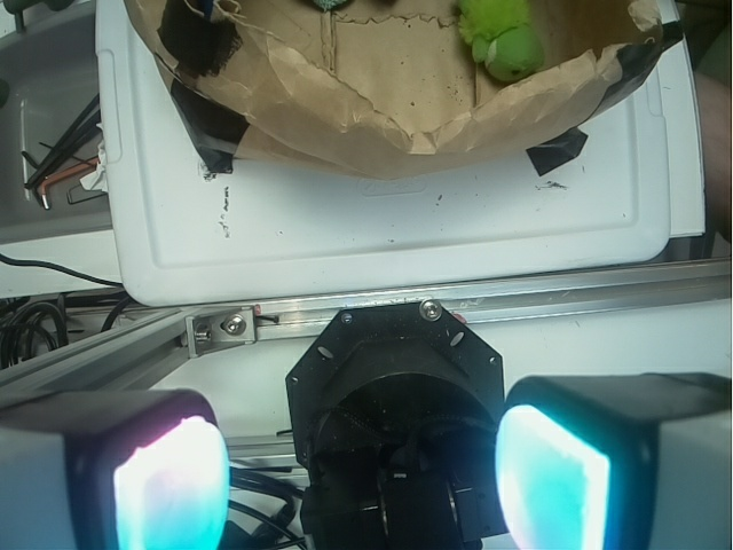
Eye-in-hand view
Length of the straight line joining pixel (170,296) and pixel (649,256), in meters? About 0.356 metres, straight-line.
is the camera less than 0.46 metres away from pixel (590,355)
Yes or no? Yes.
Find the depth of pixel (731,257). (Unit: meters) Its depth is about 0.255 metres.
